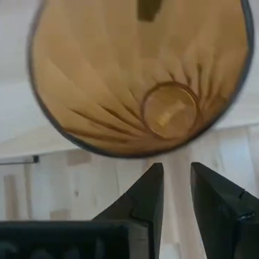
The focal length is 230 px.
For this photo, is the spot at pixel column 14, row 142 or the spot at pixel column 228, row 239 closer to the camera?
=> spot at pixel column 228, row 239
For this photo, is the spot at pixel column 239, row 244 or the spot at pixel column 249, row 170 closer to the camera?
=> spot at pixel column 239, row 244
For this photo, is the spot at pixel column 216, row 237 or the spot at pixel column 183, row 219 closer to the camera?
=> spot at pixel column 216, row 237
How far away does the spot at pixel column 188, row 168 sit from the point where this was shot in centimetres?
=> 36.7
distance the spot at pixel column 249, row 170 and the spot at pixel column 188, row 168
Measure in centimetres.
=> 9.4
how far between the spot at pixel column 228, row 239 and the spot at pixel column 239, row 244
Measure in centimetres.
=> 0.6
